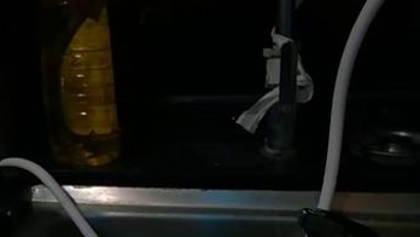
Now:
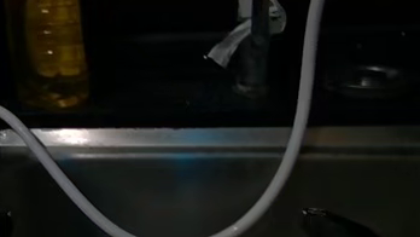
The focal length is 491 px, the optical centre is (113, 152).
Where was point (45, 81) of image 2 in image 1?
[78, 139]
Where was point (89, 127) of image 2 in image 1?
[120, 186]
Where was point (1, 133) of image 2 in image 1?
[34, 188]
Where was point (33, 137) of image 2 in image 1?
[65, 194]
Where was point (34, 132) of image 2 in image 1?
[66, 189]
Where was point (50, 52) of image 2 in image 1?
[83, 113]
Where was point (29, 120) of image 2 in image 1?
[62, 177]
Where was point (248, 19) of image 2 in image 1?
[275, 87]
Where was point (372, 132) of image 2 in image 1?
[400, 199]
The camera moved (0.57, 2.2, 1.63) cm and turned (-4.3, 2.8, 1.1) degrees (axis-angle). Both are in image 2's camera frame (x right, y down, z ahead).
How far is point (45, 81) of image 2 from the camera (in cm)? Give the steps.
Same point in image 1: (78, 139)
Lens distortion: small
Without the rotation = (78, 139) rotated by (4.3, -2.8, -1.1) degrees = (53, 103)
Parallax in y = 103 - 81 = 22 px
Pixels from centre = 103 - 152 = -49 px
Depth = (focal length · move down - pixels from centre · move ahead) / parallax = (491 · 2.2 - (-49) · 1.63) / 22 = (1080.2 - (-79.87)) / 22 = 1160.07 / 22 = 52.7 cm
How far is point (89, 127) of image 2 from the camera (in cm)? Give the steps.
Same point in image 1: (120, 186)
Lens distortion: small
Without the rotation = (120, 186) rotated by (4.3, -2.8, -1.1) degrees = (96, 149)
Parallax in y = 149 - 127 = 22 px
Pixels from centre = 149 - 152 = -3 px
Depth = (focal length · move down - pixels from centre · move ahead) / parallax = (491 · 2.2 - (-3) · 1.63) / 22 = (1080.2 - (-4.89)) / 22 = 1085.09 / 22 = 49.3 cm
